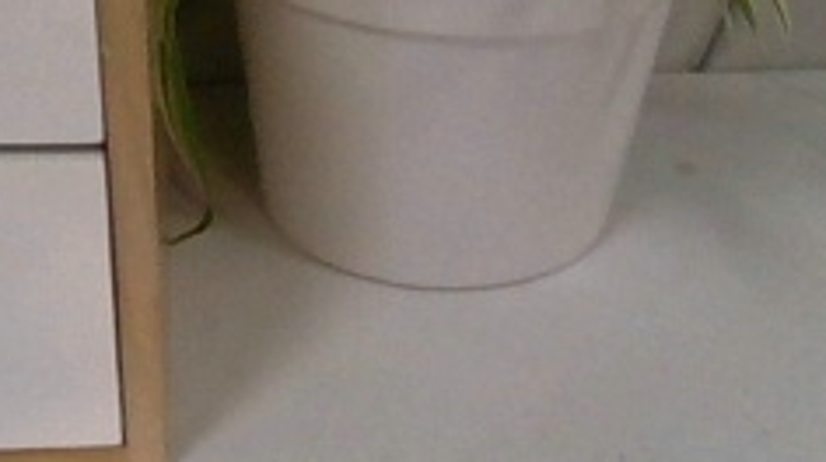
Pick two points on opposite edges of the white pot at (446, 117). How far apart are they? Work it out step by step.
Physical size ≈ 13.5 cm
Edge pixels: (255, 110), (633, 123)
Size in the image = √((633 − 255)² + (123 − 110)²) = 378 px
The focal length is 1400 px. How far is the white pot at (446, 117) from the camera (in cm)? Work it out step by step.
Depth = focal length × physical size / size in the image = 1400 × 13.5 / 378 = 50.0 cm
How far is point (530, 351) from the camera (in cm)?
48.3
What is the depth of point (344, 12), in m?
0.442
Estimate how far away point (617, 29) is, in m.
0.451
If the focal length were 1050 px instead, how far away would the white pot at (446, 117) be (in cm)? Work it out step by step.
Depth = focal length × physical size / size in the image = 1050 × 13.5 / 378 = 37.5 cm
